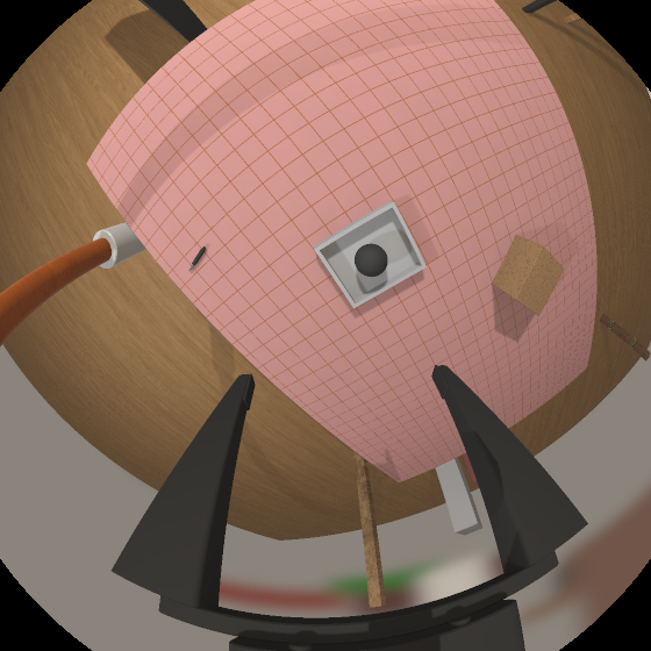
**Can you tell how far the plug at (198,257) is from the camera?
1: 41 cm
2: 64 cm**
1

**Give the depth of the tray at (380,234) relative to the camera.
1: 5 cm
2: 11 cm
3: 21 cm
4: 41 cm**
4

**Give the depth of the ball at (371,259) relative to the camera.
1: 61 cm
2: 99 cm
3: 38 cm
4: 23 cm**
3

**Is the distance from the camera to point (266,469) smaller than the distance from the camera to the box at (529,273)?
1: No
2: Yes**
1

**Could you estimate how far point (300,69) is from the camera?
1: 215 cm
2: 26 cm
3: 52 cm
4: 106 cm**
2

